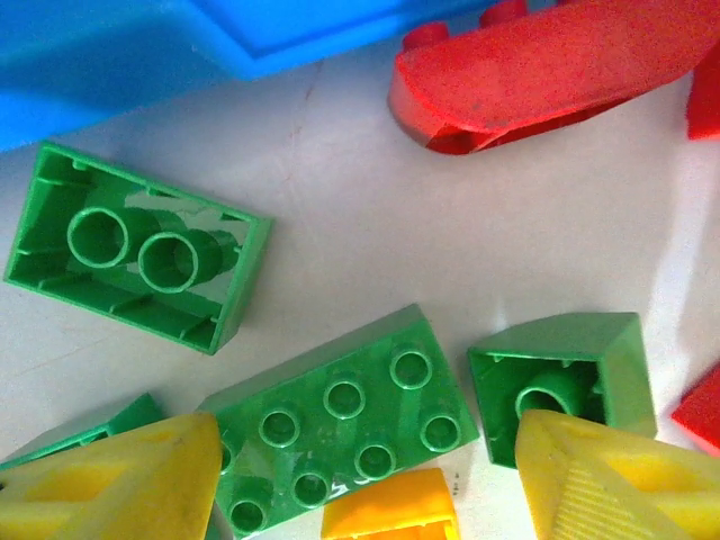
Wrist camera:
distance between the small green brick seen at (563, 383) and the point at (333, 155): 76 mm.
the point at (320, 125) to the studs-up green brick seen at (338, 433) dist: 75 mm.
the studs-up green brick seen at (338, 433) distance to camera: 100 mm.
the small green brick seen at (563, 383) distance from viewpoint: 95 mm.
